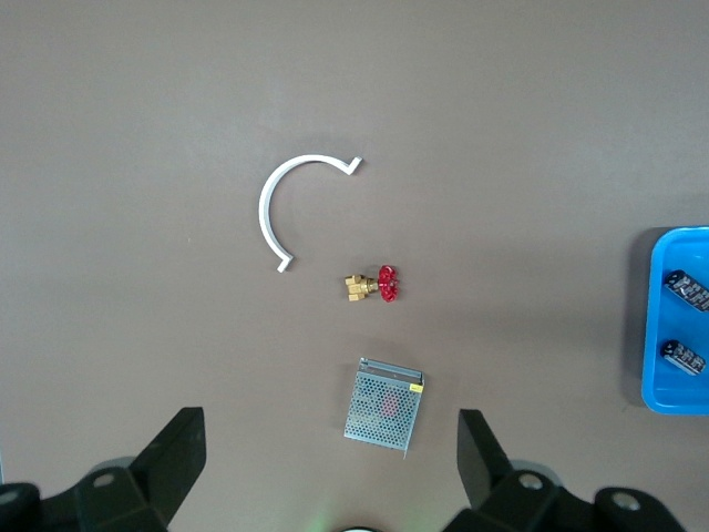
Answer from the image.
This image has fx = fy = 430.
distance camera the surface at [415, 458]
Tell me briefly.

Roughly 68.6 centimeters from the viewpoint.

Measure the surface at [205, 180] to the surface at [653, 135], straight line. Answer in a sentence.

The distance is about 62.8 centimeters.

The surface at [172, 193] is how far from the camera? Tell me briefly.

About 65.1 centimeters from the camera.

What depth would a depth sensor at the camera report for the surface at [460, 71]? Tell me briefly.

Roughly 57.9 centimeters.

